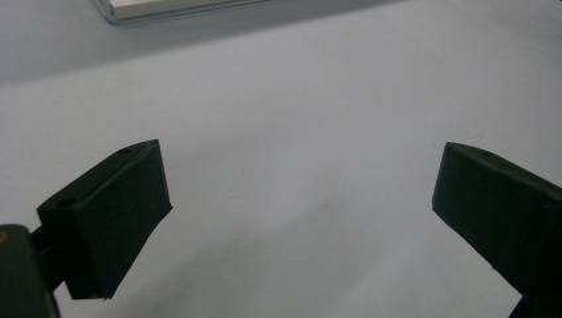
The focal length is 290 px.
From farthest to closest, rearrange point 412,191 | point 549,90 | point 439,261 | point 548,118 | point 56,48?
1. point 549,90
2. point 548,118
3. point 56,48
4. point 412,191
5. point 439,261

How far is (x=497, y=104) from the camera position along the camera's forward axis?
0.806 ft

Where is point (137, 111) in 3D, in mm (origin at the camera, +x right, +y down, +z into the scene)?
(-84, -28, 169)

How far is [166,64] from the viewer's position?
20.1 cm

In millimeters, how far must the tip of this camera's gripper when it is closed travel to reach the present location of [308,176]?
51

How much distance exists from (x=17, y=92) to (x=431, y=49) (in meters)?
0.332

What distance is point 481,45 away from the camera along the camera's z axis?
30.9cm

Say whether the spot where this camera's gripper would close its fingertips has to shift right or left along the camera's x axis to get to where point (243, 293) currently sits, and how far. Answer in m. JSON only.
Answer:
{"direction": "left", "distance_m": 0.026}

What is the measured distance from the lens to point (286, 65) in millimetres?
225

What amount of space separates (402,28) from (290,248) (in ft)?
0.900

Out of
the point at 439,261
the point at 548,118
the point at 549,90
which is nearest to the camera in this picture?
the point at 439,261

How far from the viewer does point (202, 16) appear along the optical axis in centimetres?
24.9

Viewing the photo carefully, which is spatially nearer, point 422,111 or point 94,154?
point 94,154

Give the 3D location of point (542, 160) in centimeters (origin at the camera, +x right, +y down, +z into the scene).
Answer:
(19.4, 0.2, 21.0)

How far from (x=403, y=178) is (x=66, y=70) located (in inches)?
8.71

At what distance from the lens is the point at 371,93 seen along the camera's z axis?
0.223 meters

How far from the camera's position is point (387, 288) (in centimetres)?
13.3

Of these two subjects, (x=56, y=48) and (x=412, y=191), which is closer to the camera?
(x=412, y=191)

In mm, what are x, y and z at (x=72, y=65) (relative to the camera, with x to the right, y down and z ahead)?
(-134, -60, 184)

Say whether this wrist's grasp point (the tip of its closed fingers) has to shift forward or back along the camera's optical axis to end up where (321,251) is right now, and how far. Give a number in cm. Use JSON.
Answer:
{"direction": "forward", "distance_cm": 2.5}

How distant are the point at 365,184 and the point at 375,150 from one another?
30 millimetres

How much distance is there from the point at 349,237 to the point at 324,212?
0.058 ft

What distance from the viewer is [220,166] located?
0.513ft

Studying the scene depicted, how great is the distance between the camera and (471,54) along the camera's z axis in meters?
0.292

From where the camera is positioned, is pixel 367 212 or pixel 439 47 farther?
pixel 439 47

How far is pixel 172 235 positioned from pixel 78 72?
131 mm

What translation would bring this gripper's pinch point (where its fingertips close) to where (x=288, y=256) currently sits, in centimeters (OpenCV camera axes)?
(-0.7, 3.9, 2.0)
